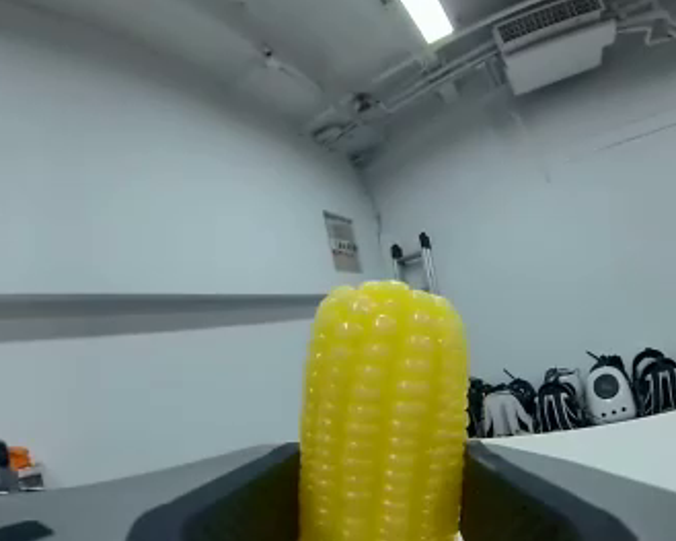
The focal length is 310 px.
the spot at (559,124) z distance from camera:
2.32 metres
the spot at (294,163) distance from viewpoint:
2.67 metres
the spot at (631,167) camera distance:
1.92 metres
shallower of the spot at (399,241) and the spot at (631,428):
the spot at (631,428)
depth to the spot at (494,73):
2.56 metres
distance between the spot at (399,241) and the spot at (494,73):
1.98 metres
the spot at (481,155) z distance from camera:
2.77 metres
